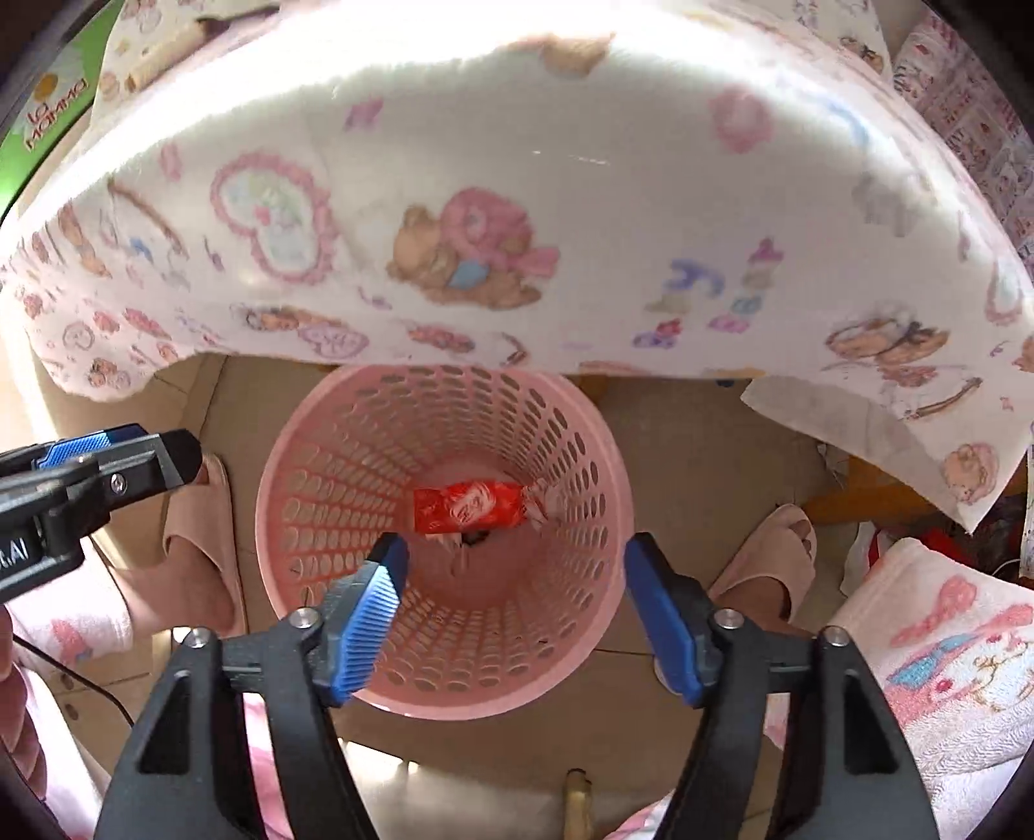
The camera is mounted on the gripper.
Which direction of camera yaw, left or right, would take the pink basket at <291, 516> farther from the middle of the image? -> right
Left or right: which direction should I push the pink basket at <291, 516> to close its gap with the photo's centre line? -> right
